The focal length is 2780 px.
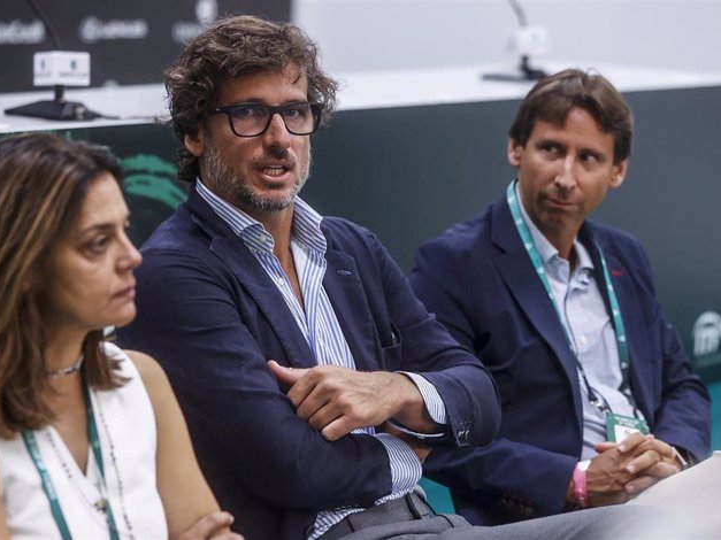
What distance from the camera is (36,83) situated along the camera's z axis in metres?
6.14

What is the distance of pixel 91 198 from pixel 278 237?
3.70 ft

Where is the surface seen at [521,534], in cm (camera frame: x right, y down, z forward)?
(25, 42, 437)

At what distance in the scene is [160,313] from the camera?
171 inches

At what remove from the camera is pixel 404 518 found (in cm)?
455

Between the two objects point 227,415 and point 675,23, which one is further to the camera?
point 675,23

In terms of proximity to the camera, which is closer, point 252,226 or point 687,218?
point 252,226

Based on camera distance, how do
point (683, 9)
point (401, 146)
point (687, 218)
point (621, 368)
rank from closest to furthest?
point (621, 368), point (401, 146), point (687, 218), point (683, 9)

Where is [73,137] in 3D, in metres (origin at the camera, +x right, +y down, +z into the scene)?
(-0.56, -0.26, 5.42)

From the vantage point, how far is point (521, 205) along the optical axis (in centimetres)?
590

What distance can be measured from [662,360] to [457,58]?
7.33m

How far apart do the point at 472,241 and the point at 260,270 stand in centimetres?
127

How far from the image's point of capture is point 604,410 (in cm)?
572

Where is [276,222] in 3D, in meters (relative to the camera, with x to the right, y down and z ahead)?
(-0.14, -0.08, 4.72)

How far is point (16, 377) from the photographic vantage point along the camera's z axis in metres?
3.56

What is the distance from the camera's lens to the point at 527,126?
19.7 feet

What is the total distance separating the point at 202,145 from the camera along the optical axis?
477cm

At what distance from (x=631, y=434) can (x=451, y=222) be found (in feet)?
7.31

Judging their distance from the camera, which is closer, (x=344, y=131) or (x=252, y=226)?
(x=252, y=226)

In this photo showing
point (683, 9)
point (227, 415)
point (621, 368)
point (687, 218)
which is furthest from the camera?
point (683, 9)

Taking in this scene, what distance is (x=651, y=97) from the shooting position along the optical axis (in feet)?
27.7

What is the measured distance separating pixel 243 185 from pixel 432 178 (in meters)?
2.81

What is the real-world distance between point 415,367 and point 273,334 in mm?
534
